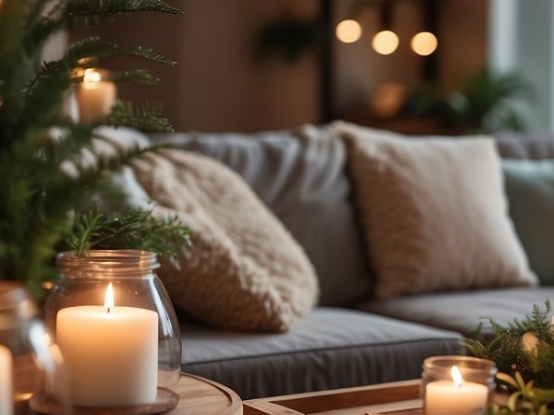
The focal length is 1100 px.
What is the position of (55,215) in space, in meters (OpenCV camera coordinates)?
(-0.22, 0.01, 1.12)

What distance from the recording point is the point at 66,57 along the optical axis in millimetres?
1215

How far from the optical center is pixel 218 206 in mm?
2512

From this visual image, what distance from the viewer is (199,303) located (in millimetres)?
2367

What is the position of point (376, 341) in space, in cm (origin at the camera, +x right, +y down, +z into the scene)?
(22, 29, 238)

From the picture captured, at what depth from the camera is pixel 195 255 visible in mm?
2305

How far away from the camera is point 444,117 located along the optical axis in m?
5.41

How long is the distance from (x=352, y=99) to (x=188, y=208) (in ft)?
12.2

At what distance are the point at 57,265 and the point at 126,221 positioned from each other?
139 mm

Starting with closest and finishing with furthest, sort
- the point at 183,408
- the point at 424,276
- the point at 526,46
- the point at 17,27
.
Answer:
the point at 17,27 < the point at 183,408 < the point at 424,276 < the point at 526,46

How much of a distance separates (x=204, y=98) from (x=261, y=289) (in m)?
3.81

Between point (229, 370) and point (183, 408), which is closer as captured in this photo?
point (183, 408)

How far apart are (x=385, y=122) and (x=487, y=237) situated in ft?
9.12

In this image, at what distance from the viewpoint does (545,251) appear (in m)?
3.11

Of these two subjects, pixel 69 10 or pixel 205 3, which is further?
pixel 205 3

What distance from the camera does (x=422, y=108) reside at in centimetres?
546

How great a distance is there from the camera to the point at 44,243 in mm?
1106

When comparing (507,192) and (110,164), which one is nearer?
(110,164)

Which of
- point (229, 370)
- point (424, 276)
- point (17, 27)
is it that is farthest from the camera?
point (424, 276)

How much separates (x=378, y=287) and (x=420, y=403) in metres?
1.19

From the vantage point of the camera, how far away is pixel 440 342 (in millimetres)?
2438

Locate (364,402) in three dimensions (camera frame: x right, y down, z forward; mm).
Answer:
(142, 317, 1781)

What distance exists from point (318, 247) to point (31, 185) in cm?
179
